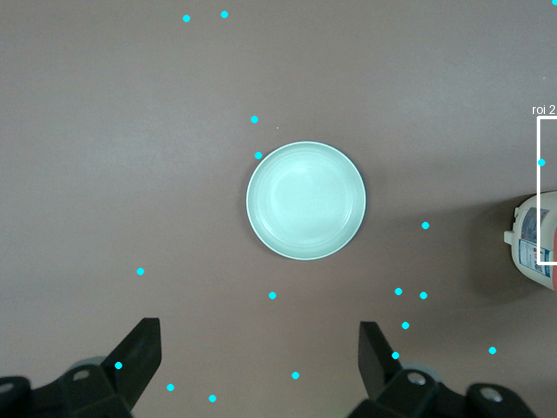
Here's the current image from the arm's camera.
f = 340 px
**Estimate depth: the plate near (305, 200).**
approximately 21.5 in

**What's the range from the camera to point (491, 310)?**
approximately 22.3 in

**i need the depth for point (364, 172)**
approximately 21.1 in

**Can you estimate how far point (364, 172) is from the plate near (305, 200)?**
approximately 4.1 in

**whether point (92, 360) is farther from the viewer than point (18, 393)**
yes

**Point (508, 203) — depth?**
approximately 21.0 in

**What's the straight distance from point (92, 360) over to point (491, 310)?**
approximately 27.5 in

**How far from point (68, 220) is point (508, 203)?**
approximately 28.3 in

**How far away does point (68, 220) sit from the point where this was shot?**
approximately 22.1 in

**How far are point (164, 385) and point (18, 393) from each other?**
approximately 23.5 in

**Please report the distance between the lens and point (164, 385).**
approximately 23.9 in

